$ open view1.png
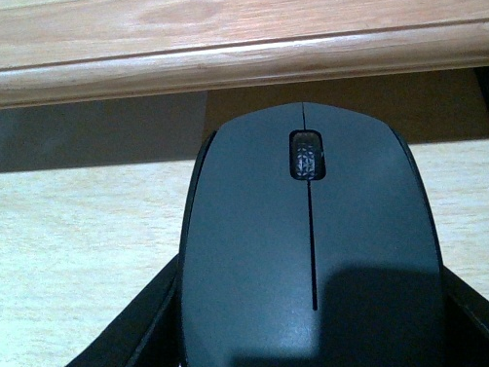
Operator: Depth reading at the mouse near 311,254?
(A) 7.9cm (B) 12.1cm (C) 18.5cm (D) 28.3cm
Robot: A
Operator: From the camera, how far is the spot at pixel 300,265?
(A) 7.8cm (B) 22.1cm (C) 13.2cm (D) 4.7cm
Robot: A
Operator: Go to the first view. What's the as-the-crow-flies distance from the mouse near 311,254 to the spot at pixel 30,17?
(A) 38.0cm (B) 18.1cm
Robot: B
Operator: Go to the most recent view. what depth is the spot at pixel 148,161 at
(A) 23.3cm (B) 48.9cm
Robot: A
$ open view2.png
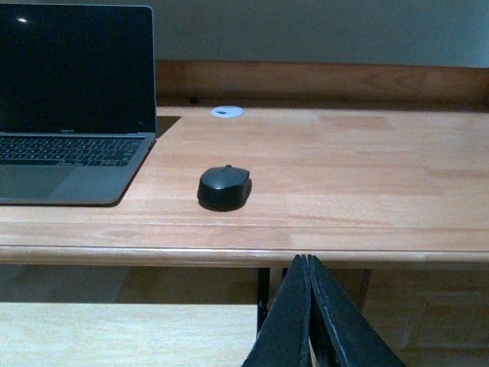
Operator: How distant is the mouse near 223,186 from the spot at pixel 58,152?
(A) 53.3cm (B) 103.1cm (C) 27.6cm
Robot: C
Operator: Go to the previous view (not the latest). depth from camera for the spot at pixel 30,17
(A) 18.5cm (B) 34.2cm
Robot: A
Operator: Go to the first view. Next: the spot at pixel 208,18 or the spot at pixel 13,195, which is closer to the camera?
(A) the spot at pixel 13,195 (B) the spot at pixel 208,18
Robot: B
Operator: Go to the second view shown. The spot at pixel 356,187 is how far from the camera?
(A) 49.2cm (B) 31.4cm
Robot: A
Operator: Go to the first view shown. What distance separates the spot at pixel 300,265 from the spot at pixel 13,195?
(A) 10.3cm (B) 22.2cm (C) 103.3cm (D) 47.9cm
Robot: B
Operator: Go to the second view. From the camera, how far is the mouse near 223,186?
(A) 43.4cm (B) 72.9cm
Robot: A
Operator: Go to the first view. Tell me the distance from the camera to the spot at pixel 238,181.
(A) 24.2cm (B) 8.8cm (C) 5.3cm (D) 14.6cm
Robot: B
